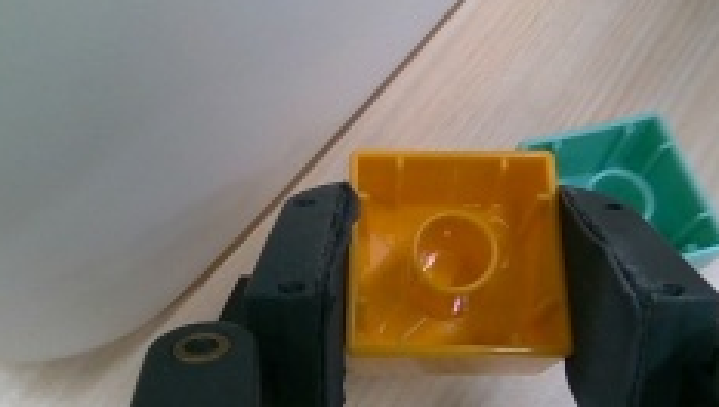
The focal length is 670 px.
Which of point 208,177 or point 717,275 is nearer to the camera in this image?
point 208,177

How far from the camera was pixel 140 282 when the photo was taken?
0.114m

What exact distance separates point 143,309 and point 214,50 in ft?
0.173

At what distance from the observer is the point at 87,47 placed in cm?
7.5

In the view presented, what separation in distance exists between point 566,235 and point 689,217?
4.7 cm

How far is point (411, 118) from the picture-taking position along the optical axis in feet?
0.524

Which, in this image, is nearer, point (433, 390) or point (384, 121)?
point (433, 390)

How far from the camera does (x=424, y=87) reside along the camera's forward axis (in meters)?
0.165

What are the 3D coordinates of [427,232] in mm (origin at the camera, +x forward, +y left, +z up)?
(95, -10, -4)

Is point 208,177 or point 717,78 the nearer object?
point 208,177

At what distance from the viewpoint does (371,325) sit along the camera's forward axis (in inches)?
3.77

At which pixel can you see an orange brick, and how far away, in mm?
(455, 257), 98 mm

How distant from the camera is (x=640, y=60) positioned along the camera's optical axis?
0.170 meters

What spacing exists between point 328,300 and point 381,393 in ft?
0.193

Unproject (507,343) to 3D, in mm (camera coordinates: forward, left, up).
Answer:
(93, -21, -20)

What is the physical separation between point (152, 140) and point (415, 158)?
3.7 centimetres

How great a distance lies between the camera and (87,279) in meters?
0.103

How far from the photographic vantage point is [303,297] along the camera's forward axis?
74mm
